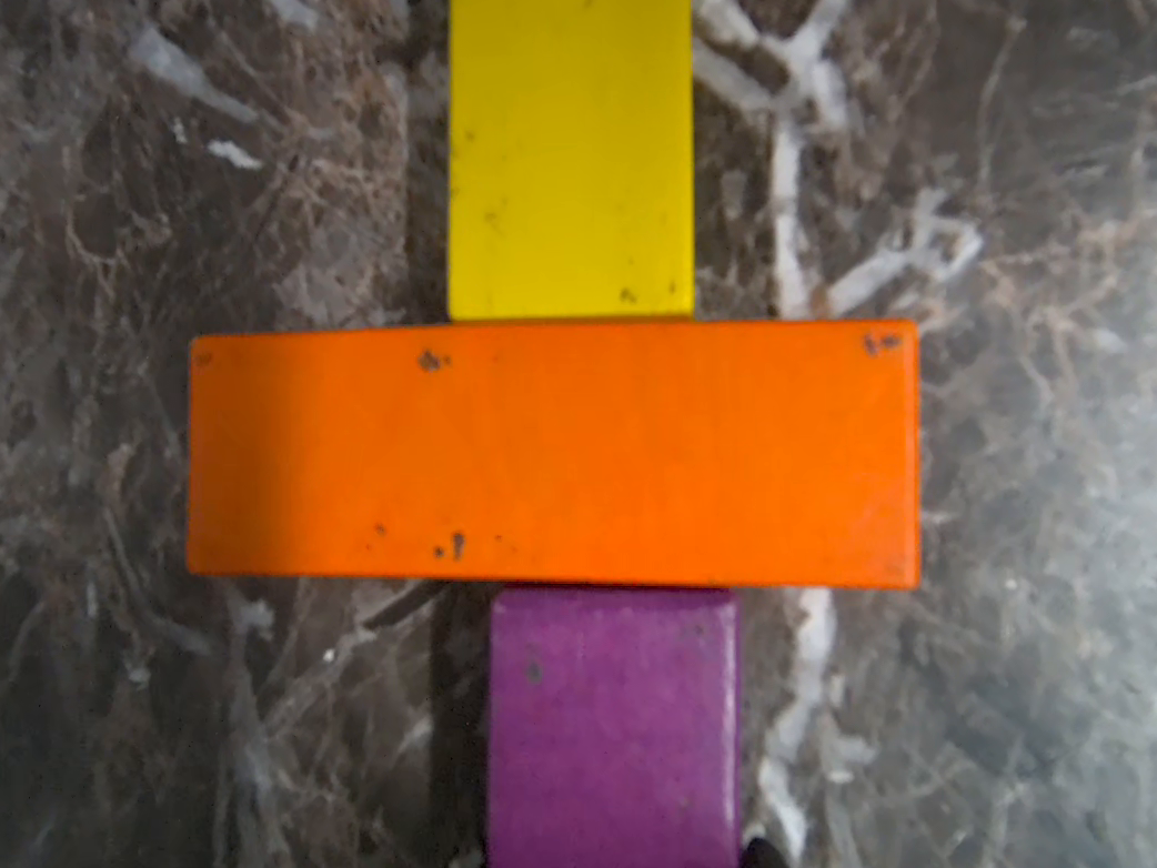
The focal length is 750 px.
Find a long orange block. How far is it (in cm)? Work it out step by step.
Location: (667, 452)
Endpoints: (191, 455), (917, 455)
Size in the image = 917 − 191 = 726 px
Real size ≈ 8.8 cm
Depth = focal length × real size ÷ size in the image = 750 × 8.8 ÷ 726 = 9.1 cm
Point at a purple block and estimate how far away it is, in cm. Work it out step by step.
Location: (616, 664)
Endpoints: (487, 863), (738, 864)
Size in the image = √((738 − 487)² + (864 − 863)²) = 251 px
Real size ≈ 2.9 cm
Depth = focal length × real size ÷ size in the image = 750 × 2.9 ÷ 251 = 8.7 cm
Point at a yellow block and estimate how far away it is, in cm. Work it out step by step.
Location: (572, 59)
Endpoints: (451, 63), (691, 63)
Size in the image = 691 − 451 = 240 px
Real size ≈ 2.9 cm
Depth = focal length × real size ÷ size in the image = 750 × 2.9 ÷ 240 = 9.1 cm
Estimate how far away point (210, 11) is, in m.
0.11
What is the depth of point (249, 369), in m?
0.09
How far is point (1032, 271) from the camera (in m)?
0.10
